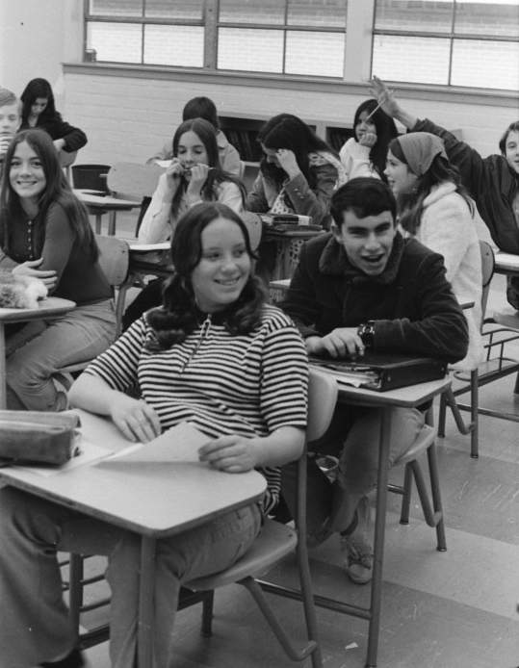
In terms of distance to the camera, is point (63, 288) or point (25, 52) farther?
point (25, 52)

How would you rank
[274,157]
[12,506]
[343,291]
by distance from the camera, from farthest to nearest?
1. [274,157]
2. [343,291]
3. [12,506]

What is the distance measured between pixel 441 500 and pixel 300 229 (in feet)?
5.98

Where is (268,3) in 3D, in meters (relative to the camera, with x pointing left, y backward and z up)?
(-0.08, -9.18, 2.88)

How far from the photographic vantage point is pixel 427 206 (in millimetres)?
3758

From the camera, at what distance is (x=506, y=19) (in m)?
8.02

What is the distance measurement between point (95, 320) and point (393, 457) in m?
1.41

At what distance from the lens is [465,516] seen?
3.41 meters

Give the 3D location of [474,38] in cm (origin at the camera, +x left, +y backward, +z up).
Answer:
(-166, -815, 229)

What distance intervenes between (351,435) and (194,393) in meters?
0.57

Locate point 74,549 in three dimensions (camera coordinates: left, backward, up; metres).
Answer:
(0.36, -2.05, -0.42)

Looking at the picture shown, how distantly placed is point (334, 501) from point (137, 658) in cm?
96

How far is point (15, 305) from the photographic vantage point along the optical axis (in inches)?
127

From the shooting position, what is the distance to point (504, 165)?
5203mm

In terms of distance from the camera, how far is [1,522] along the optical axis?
6.56 ft

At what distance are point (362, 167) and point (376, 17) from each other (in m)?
2.87

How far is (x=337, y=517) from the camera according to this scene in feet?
8.87

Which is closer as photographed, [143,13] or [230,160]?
[230,160]

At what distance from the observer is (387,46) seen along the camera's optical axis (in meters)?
8.59

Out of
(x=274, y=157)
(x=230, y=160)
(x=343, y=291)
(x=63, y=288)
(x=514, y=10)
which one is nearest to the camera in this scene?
(x=343, y=291)

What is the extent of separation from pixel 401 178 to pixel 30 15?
23.7 ft

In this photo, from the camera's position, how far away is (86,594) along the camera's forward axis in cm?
271
